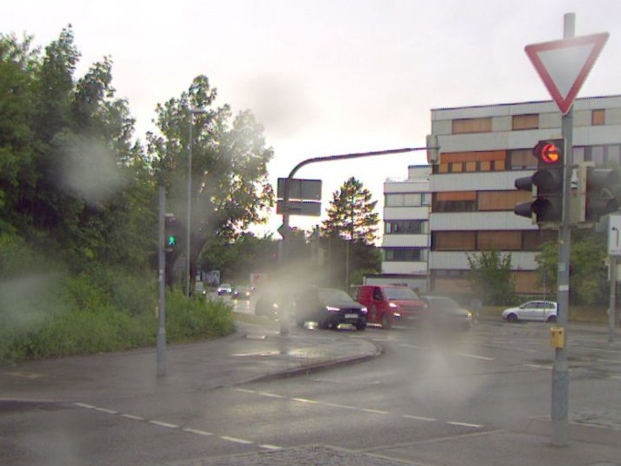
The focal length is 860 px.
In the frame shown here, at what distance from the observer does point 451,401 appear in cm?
1215

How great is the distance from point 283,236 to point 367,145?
4392mm

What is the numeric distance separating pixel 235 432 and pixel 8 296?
10.1 m

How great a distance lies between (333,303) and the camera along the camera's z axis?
35.1 m

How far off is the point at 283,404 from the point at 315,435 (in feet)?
8.50

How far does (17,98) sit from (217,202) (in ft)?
77.2

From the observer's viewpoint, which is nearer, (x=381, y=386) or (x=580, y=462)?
(x=580, y=462)

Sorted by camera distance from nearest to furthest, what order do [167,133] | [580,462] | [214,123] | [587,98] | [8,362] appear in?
[580,462] → [587,98] → [8,362] → [214,123] → [167,133]

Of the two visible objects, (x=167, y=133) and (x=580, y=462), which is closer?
(x=580, y=462)

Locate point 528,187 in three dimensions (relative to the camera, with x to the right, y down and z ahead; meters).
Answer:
(2.24, -0.44, 9.38)

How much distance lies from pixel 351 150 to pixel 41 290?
48.2 feet

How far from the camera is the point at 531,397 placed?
508 inches

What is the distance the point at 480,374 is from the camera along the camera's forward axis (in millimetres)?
16371

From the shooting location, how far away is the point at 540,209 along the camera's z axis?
30.2 ft

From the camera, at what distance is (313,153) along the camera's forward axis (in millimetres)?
30375

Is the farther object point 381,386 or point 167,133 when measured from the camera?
point 167,133

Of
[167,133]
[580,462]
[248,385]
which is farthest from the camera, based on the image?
[167,133]

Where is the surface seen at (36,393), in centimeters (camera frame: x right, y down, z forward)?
(-371, 208, 1117)

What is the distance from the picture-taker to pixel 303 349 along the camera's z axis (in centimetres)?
1716

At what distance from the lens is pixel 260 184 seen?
48.1m

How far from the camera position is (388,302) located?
37.1m

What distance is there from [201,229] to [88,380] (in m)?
33.8

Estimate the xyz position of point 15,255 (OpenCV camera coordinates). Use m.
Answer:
(-6.75, 0.48, 18.96)
